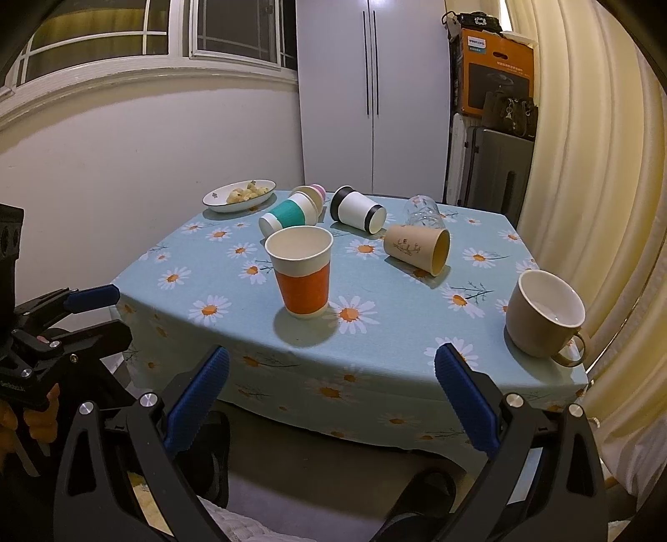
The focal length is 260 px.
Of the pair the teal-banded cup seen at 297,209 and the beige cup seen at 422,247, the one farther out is the teal-banded cup.
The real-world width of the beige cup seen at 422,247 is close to 5.8cm.
